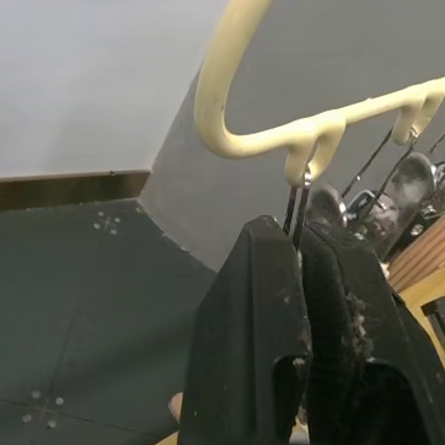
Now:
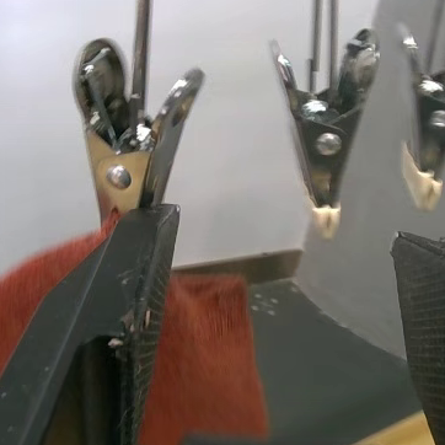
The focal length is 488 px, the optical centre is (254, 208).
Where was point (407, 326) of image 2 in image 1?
on the gripper
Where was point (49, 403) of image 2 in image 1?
on the gripper
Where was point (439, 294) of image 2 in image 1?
on the gripper
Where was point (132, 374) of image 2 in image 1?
on the gripper
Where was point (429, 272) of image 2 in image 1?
on the gripper
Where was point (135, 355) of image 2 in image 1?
on the gripper
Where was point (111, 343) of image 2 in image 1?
on the gripper
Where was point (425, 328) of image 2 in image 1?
on the gripper
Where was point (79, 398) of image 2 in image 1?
on the gripper
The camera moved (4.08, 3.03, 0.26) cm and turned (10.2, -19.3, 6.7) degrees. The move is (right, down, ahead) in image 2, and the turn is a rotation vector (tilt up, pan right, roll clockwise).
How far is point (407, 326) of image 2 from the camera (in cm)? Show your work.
Match in image 1: it moves with the camera, so can't triangulate
Estimated depth: about 9.8 cm
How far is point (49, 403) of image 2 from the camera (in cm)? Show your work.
Match in image 1: it moves with the camera, so can't triangulate
Estimated depth: about 5.6 cm
